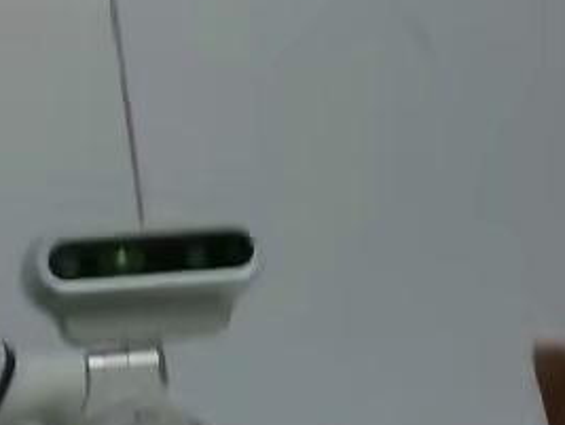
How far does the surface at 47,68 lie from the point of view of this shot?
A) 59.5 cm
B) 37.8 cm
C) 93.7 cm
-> C
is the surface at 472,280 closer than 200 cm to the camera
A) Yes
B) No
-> A
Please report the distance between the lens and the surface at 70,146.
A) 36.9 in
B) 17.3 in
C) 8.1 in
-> A
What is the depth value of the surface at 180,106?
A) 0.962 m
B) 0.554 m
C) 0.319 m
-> A
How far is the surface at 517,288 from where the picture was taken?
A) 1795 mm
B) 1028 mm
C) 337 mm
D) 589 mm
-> B
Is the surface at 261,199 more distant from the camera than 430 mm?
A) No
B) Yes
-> B
